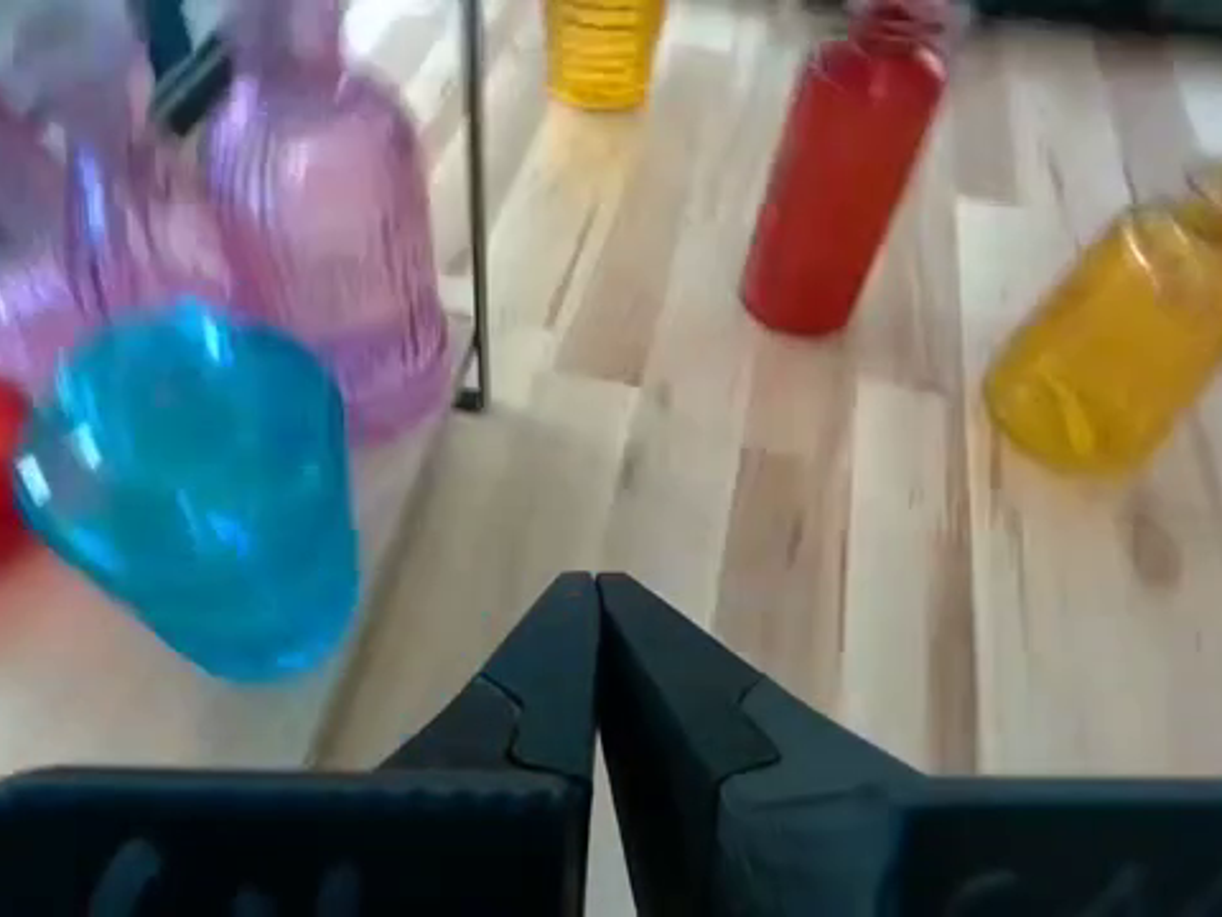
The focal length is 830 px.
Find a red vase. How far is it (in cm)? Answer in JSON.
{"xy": [874, 75], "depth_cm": 27.6}
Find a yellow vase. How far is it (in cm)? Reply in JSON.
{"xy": [1118, 352], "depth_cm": 27.9}
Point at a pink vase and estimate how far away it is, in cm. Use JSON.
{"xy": [314, 179], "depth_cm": 20.2}
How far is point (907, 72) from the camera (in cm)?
27.4
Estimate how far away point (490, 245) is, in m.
0.398
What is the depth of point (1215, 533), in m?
0.304
